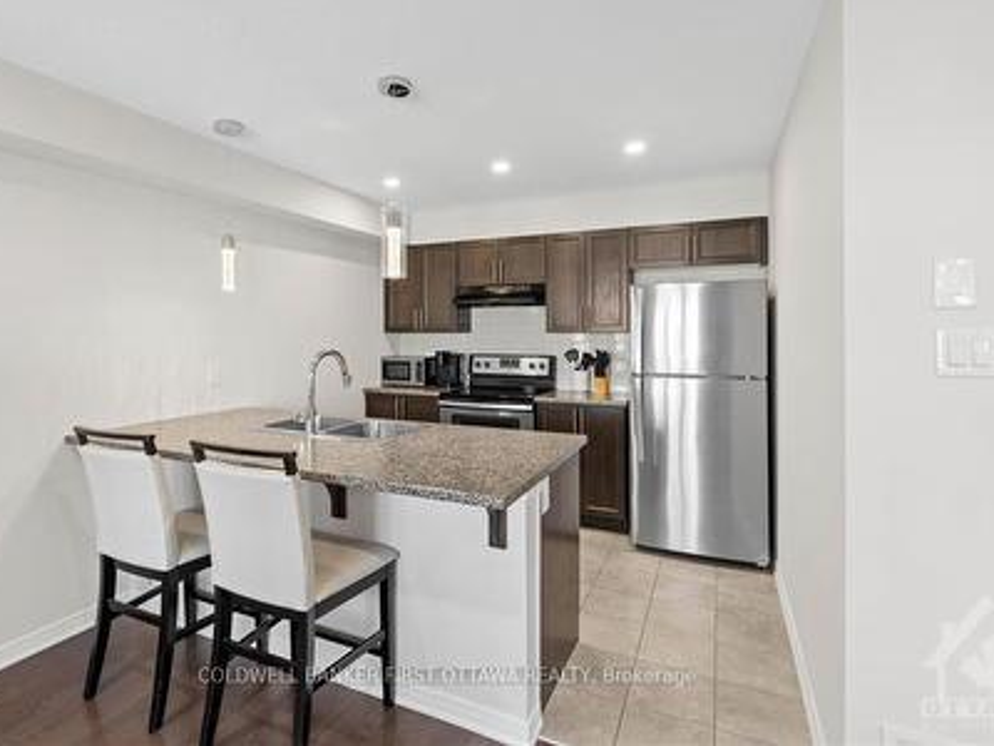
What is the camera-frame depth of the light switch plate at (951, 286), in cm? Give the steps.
Opposite edges: (954, 257), (954, 308)
True size across the line of sight ≈ 12.7 cm
Size in pixels = 308 - 257 = 51 px
Focal length ≈ 570 px
Depth = focal length · true size / size in pixels = 570 · 12.7 / 51 = 141.9 cm
